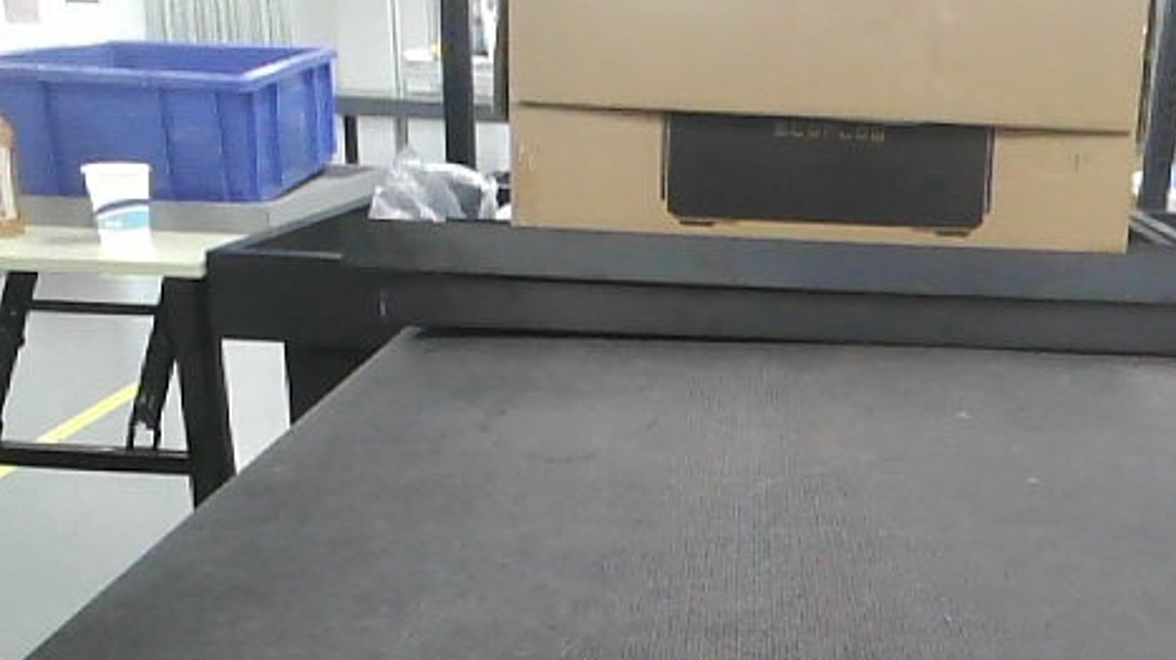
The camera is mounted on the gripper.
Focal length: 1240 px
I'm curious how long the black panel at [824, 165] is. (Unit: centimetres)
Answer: ~26.0 cm
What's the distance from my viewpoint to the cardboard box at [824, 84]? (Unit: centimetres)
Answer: ~95.9 cm
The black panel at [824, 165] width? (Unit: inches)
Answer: ~3.1 in
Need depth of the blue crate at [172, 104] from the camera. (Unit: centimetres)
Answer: ~147.4 cm
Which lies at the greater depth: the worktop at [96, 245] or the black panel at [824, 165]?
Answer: The worktop
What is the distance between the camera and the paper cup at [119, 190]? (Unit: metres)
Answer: ~1.443 m
